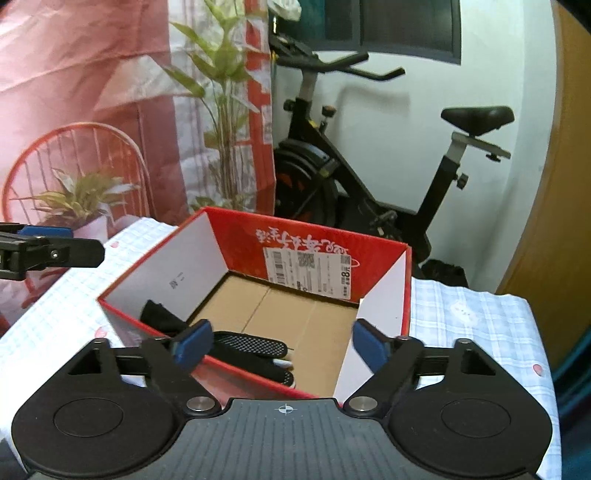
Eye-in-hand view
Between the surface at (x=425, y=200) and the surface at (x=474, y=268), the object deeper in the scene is the surface at (x=474, y=268).
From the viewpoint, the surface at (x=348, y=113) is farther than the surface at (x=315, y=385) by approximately 79.7 cm.
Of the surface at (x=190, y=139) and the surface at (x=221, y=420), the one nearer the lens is the surface at (x=221, y=420).
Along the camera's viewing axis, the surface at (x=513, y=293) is 46.8 cm out.
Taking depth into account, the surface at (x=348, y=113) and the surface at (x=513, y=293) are 100.3 cm apart.
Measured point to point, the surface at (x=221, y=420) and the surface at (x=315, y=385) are 28.7 cm apart.
